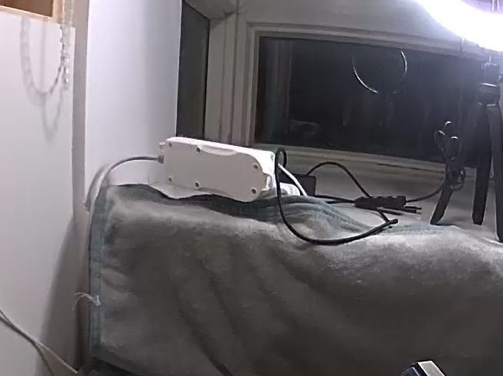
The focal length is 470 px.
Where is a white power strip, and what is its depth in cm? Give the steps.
Position in the image: (194, 164)
Edge pixels: (214, 194), (221, 144)
Size in pixels = √((221 - 214)² + (194 - 144)²) = 50 px
Real size ≈ 5.4 cm
Distance = focal length · real size / size in pixels = 470 · 5.4 / 50 = 50.8 cm
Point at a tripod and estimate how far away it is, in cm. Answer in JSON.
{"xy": [484, 115], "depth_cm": 47.3}
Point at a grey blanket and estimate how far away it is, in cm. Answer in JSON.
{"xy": [207, 295], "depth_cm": 47.7}
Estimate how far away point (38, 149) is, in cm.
42.4
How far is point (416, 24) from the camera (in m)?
1.006
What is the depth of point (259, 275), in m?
0.450
